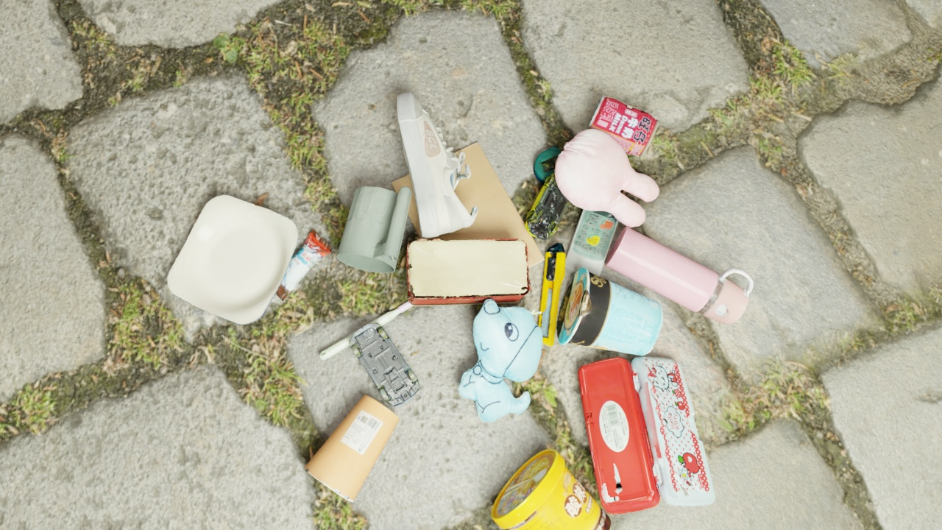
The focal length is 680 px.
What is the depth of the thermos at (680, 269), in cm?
96.2
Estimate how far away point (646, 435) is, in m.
0.856
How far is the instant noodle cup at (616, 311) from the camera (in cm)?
93.4
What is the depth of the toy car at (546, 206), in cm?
99.6
